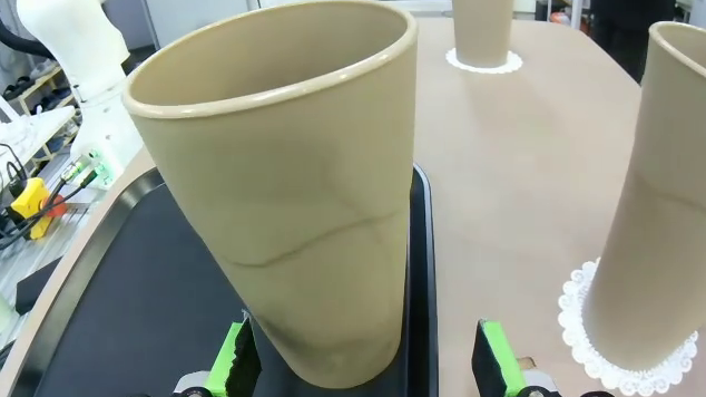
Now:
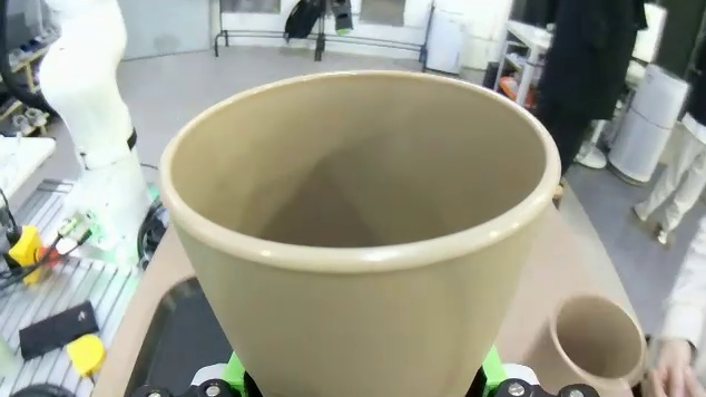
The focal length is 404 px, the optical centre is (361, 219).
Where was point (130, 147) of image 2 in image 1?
[126, 73]
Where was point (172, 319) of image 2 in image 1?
[131, 217]
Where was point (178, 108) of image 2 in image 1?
hidden
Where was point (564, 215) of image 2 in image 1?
hidden
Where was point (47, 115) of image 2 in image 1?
hidden
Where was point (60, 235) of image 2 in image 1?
[63, 181]
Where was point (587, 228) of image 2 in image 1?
hidden
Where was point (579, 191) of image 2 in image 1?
hidden
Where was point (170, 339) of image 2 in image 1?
[123, 234]
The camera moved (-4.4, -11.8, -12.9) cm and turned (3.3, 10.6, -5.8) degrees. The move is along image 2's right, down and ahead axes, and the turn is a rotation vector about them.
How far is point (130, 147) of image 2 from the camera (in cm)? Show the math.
Match in image 1: (126, 73)
Lens distortion: too large to triangulate
Estimated depth ≈ 59.4 cm
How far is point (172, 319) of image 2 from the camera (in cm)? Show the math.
Match in image 1: (131, 217)
Lens distortion: too large to triangulate
Estimated depth ≈ 39.1 cm
